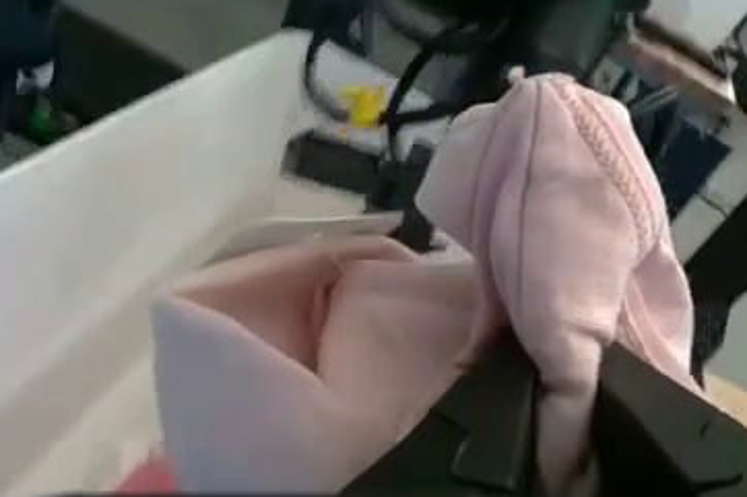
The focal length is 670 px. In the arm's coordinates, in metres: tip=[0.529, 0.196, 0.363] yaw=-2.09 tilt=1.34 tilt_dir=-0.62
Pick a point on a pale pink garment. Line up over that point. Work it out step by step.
Pale pink garment: pixel (545, 341)
Where the gripper would land: (541, 362)
Gap right in the picture ≈ -0.008 m
Gap up in the picture ≈ -0.012 m (measured in the arm's xy plane; from this camera angle, the point appears above the landing spot)
Picture right, in the arm's axes = (cos(yaw), sin(yaw)) = (cos(-2.09), sin(-2.09)) = (-0.496, -0.868)
Picture up, in the arm's axes = (-sin(yaw), cos(yaw)) = (0.868, -0.496)
Move = gap right · picture right + gap up · picture up = -0.008 · (-0.496, -0.868) + (-0.012) · (0.868, -0.496) = (-0.006, 0.013) m
Goal = tip + move = (0.529, 0.196) + (-0.006, 0.013) = (0.523, 0.209) m
Length of the move = √((-0.006)² + 0.013²) = 0.014 m
Lined up already (within 0.02 m)? 0.014 < 0.02, so yes
